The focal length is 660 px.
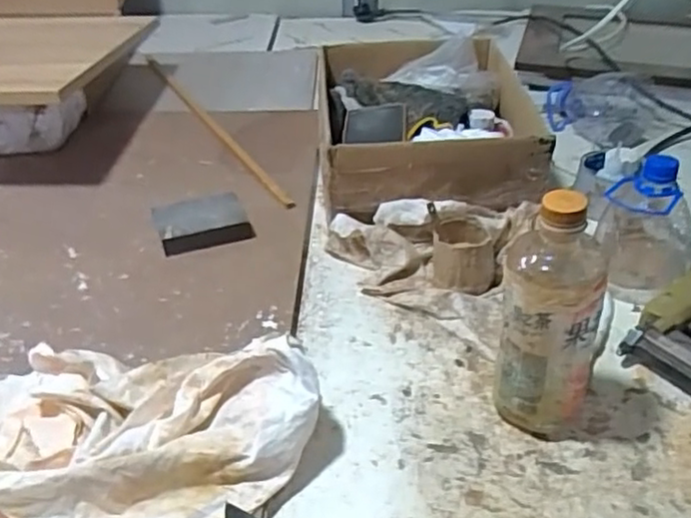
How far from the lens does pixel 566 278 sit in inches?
17.50

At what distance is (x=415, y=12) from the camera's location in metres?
1.376

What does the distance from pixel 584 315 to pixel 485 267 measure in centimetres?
20.2

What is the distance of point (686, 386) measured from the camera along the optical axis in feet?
1.847

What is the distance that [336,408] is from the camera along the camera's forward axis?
56.4 cm

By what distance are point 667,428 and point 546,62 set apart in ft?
2.302

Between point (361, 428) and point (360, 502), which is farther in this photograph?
point (361, 428)

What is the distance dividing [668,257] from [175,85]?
2.640 ft

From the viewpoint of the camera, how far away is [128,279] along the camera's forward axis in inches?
27.61

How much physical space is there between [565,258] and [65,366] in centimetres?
41.2

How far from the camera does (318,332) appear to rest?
0.647 metres

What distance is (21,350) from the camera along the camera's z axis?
24.51 inches

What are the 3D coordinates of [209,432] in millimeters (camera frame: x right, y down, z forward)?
(-103, 132, 499)

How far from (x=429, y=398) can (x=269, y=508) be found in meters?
0.171

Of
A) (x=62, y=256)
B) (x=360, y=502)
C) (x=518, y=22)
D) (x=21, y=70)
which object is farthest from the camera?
(x=518, y=22)

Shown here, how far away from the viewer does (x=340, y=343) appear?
0.634 meters

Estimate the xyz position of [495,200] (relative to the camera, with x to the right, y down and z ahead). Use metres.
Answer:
(0.164, -0.064, 0.728)

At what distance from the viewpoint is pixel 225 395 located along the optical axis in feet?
1.700

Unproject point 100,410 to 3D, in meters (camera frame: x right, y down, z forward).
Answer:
(-0.193, 0.120, 0.520)

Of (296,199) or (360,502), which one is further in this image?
(296,199)

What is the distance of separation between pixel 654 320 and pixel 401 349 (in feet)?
0.752

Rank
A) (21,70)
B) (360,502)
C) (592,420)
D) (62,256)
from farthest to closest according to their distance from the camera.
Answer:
(21,70)
(62,256)
(592,420)
(360,502)

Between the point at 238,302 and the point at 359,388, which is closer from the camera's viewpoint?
the point at 359,388
